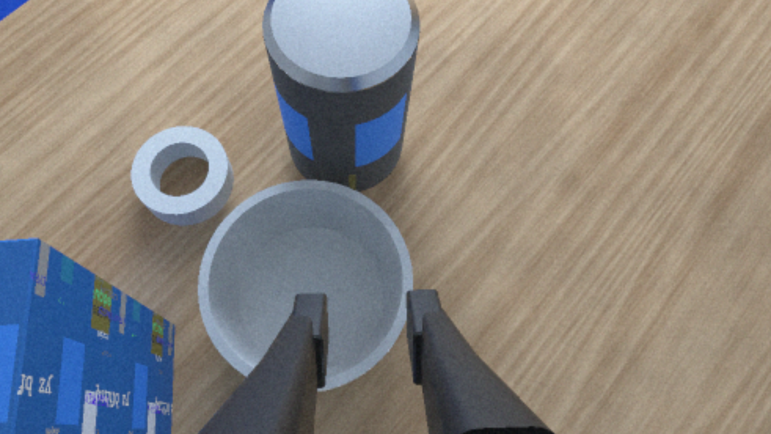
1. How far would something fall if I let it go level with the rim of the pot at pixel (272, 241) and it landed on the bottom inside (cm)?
3.7
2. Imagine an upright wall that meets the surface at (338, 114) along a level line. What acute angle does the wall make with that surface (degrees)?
0
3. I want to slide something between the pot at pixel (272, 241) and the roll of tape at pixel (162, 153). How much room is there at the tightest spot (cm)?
2.3
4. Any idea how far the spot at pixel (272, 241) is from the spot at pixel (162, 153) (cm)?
7.9
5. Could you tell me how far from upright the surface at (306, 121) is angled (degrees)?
0
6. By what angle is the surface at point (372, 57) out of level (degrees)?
0
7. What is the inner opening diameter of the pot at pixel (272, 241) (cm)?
9.2
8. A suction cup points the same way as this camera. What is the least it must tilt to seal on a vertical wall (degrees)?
71
